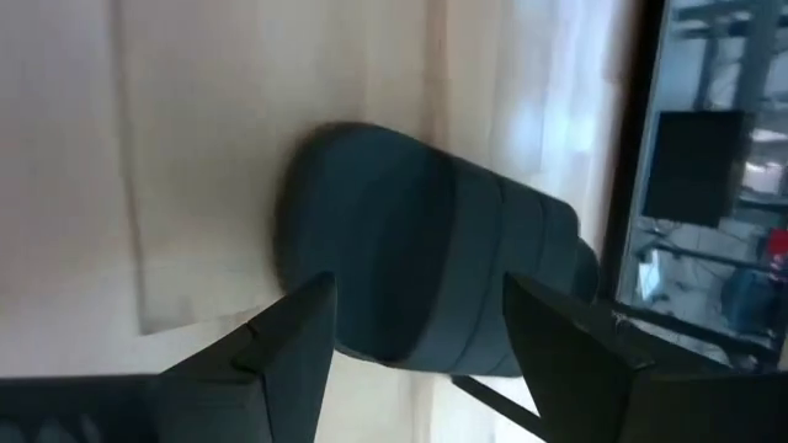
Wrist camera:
The approach depth from the fingertips to the matte black slide at (425, 277) is about 4.0 cm.
